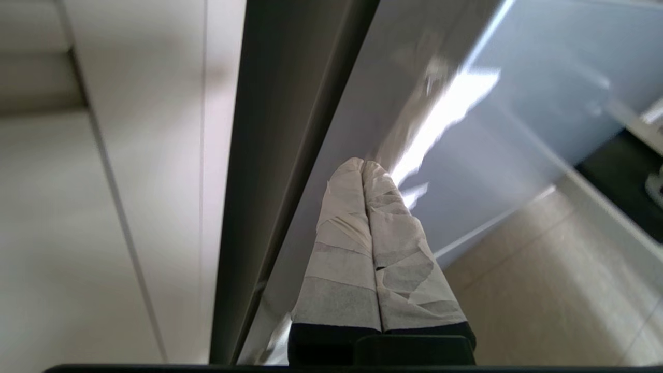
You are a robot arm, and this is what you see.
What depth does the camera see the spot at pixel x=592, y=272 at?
1.66 m
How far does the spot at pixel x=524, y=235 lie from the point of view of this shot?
1.72 m
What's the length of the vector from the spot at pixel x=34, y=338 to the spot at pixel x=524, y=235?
1.88 m
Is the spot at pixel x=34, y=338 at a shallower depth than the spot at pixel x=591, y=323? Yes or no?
yes
